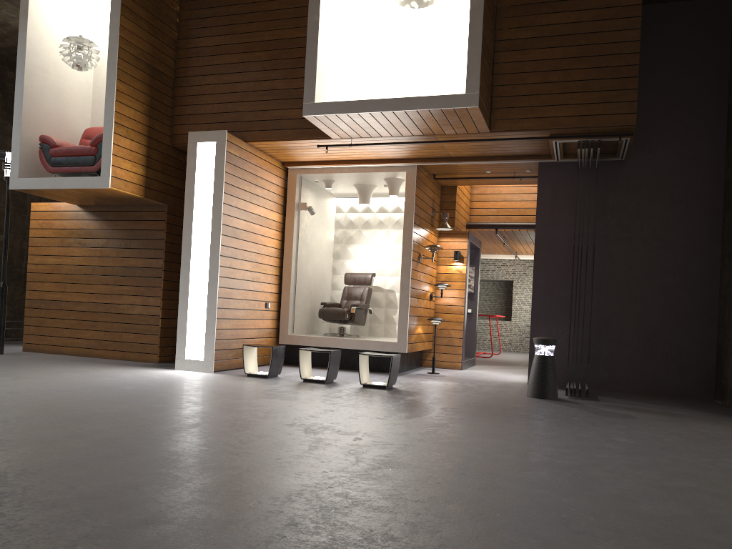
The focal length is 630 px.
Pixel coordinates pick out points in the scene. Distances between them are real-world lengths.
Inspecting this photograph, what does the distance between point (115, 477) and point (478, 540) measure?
1736 mm

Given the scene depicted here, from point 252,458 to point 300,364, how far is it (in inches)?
157

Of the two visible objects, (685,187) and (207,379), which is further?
(685,187)

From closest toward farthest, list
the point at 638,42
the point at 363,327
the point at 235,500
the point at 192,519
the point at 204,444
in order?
the point at 192,519
the point at 235,500
the point at 204,444
the point at 638,42
the point at 363,327

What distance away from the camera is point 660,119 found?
26.8ft

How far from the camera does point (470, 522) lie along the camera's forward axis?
8.64 ft

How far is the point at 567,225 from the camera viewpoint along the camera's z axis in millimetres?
8507

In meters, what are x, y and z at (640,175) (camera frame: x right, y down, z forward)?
(3.57, -1.70, 8.23)

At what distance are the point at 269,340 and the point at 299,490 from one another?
655 centimetres

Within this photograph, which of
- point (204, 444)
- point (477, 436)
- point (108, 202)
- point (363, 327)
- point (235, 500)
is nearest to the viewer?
point (235, 500)

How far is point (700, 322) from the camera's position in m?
7.96

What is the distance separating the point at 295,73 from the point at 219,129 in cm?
130

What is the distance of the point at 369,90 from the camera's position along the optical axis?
28.8 ft

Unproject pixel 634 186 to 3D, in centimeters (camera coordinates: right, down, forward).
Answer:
(350, -155, 826)

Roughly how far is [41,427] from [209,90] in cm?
593

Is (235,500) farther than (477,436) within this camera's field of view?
No

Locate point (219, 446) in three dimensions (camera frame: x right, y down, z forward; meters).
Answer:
(-0.89, 0.85, 3.82)

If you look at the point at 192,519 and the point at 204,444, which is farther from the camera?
the point at 204,444

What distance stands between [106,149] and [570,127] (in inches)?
218

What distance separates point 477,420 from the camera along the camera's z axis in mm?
5324

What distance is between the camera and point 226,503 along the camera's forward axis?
8.92 ft

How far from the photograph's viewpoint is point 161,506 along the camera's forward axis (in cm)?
264

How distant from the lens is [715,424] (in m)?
5.86
